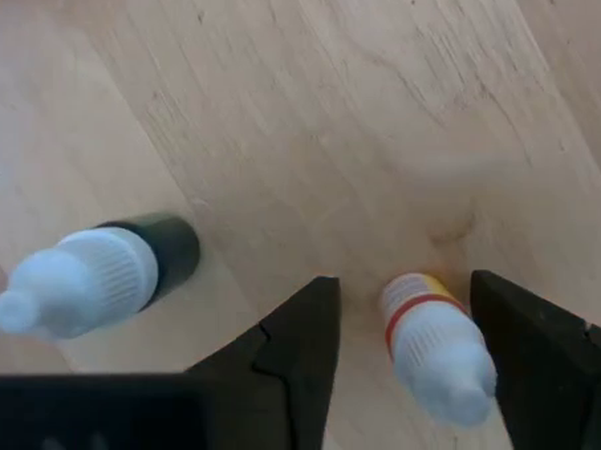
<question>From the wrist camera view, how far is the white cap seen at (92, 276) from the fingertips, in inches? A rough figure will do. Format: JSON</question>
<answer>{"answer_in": 3}</answer>
